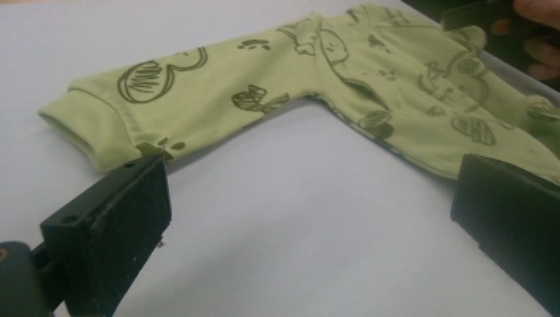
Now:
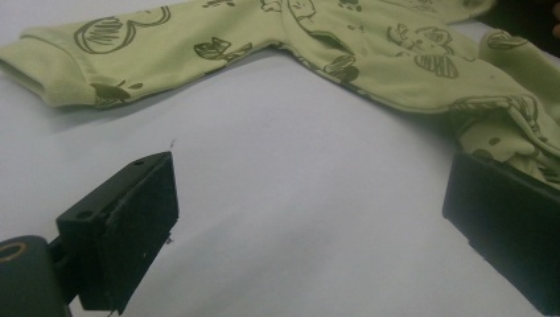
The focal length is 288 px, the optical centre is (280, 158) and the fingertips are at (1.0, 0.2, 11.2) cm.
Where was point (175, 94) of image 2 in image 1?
[213, 150]
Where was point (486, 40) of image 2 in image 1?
[525, 107]
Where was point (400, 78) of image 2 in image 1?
[436, 140]
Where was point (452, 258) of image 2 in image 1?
out of view
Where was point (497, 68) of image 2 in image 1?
[537, 140]
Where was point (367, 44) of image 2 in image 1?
[400, 95]
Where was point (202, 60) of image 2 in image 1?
[240, 111]
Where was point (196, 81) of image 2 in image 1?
[234, 136]
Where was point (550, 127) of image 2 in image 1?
out of view
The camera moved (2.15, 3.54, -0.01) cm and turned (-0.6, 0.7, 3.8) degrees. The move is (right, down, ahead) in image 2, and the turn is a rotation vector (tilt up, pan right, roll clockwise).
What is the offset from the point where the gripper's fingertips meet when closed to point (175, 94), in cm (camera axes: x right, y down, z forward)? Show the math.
Match in image 1: (213, 150)
Lens distortion: small
Corrected for the turn = (213, 150) rotated by (0.6, -0.7, -3.8) degrees = (209, 152)
Shift in y = 152 − 94 = 58 px
Pixels from centre = 152 − 158 = -6 px
Depth = (focal length × move down − pixels from centre × move ahead) ÷ shift = (288 × 3.54 − (-6) × (-0.01)) ÷ 58 = (1019.52 − 0.06) ÷ 58 = 1019.46 ÷ 58 = 17.6 cm
Right of the camera = (x − centre x) × depth ÷ focal length = (175 − 280) × 17.6 ÷ 288 = -6.4 cm
Down from the camera = (y − centre y) × depth ÷ focal length = (94 − 158) × 17.6 ÷ 288 = -3.9 cm
From the fingertips = (right, down, depth) − fingertips = (-6.4, -3.9, 17.6) − (1.0, 0.2, 11.2) = (-7.4, -4.1, 6.4) cm
Is that point where the fingertips would close? no
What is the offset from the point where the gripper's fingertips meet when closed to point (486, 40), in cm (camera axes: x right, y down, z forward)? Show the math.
Match in image 1: (525, 107)
Lens distortion: small
Corrected for the turn = (525, 107) rotated by (0.6, -0.7, -3.8) degrees = (516, 89)
Shift in y = 89 − 40 = 49 px
Pixels from centre = 89 − 158 = -69 px
Depth = (focal length × move down − pixels from centre × move ahead) ÷ shift = (288 × 3.54 − (-69) × (-0.01)) ÷ 49 = (1019.52 − 0.69) ÷ 49 = 1018.83 ÷ 49 = 20.8 cm
Right of the camera ≈ 15.1 cm
Down from the camera ≈ -8.7 cm
From the fingertips = (right, down, depth) − fingertips = (15.1, -8.7, 20.8) − (1.0, 0.2, 11.2) = (14.1, -8.9, 9.6) cm
Is that point where the fingertips would close? no
